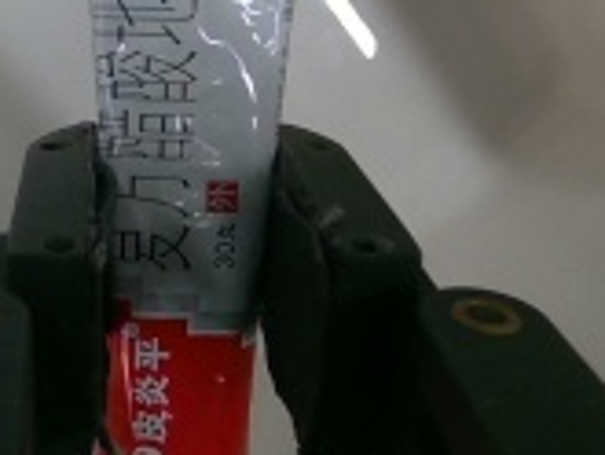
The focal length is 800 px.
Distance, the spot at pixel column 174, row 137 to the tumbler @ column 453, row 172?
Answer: Tumbler not visible.
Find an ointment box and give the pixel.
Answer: column 188, row 170
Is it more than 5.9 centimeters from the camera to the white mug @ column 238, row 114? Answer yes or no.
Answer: Not in this picture.
